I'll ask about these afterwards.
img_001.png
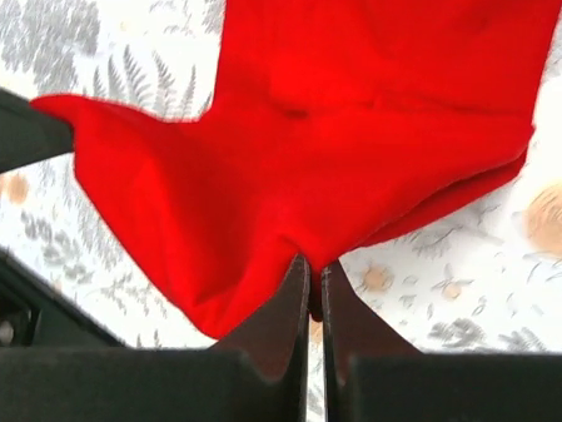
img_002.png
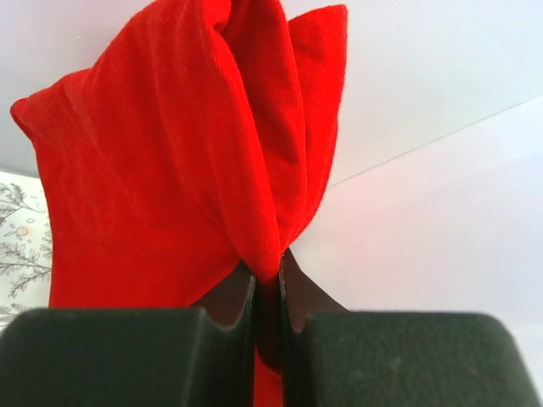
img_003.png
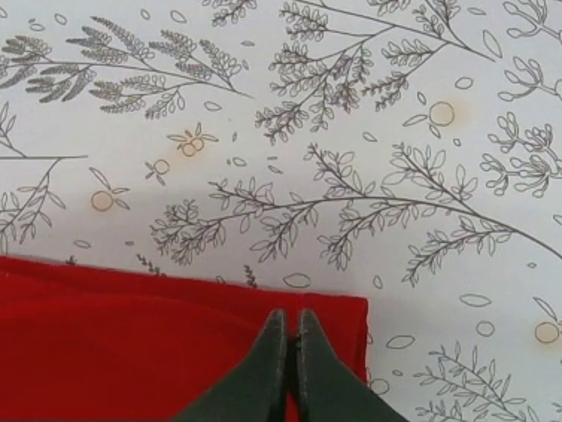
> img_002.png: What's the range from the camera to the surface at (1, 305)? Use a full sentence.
The surface at (1, 305) appears at a camera distance of 297 mm.
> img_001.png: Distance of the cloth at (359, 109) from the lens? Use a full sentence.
The distance between the lens and the cloth at (359, 109) is 298 mm.
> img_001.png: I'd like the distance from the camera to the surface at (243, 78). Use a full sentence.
Measured from the camera, the surface at (243, 78) is 340 mm away.
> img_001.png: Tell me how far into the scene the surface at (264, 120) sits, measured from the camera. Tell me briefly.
The depth of the surface at (264, 120) is 325 mm.
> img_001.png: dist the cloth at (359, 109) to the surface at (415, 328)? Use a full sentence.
Taking depth into account, the cloth at (359, 109) and the surface at (415, 328) are 140 mm apart.
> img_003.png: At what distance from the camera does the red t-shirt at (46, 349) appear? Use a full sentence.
The red t-shirt at (46, 349) appears at a camera distance of 230 mm.
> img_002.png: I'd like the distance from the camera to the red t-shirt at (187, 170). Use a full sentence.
Looking through the camera, the red t-shirt at (187, 170) is about 128 mm away.
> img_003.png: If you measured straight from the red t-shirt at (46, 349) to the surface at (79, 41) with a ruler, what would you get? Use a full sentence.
The red t-shirt at (46, 349) and the surface at (79, 41) sit about 122 mm from each other.
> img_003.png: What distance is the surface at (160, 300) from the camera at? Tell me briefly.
The scene depth at the surface at (160, 300) is 225 mm.
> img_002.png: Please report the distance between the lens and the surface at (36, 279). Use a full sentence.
From the lens, the surface at (36, 279) is about 323 mm away.
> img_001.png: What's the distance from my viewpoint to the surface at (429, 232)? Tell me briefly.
The surface at (429, 232) is at a depth of 294 mm.
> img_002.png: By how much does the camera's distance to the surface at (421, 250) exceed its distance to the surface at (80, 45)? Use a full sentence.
Along the depth axis, the surface at (421, 250) lies beyond the surface at (80, 45) by 216 mm.
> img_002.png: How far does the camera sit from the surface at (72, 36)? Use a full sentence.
The picture puts the surface at (72, 36) at a depth of 219 mm.
